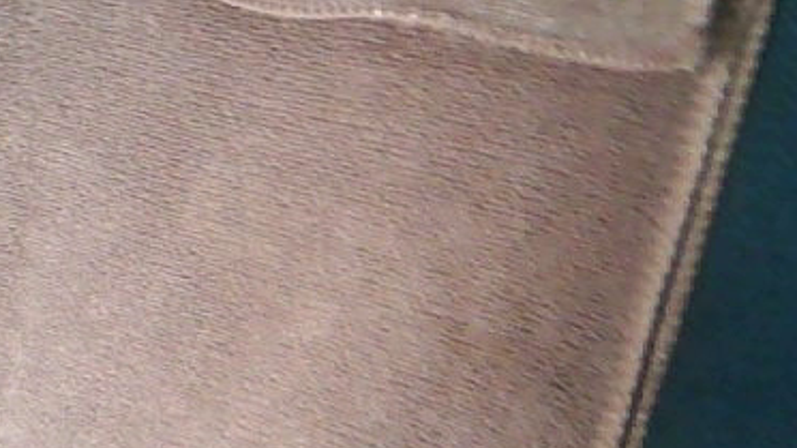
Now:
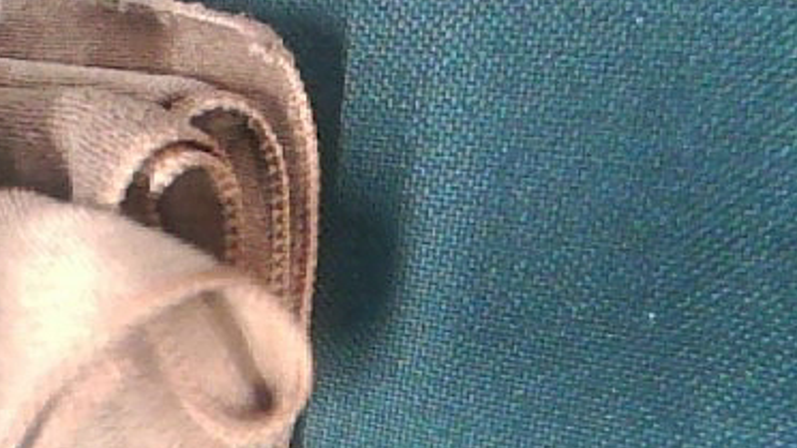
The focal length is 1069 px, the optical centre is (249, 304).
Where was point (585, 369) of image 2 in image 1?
out of view
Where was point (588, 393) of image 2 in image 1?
out of view
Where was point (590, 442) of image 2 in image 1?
out of view
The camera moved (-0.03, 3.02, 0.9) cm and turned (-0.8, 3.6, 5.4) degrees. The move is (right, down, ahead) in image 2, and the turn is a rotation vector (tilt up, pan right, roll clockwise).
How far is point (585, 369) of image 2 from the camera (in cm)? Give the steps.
Match in image 1: out of view, so can't triangulate
Depth ≈ 20.4 cm
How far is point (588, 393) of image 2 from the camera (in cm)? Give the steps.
Match in image 1: out of view, so can't triangulate
Depth ≈ 20.4 cm
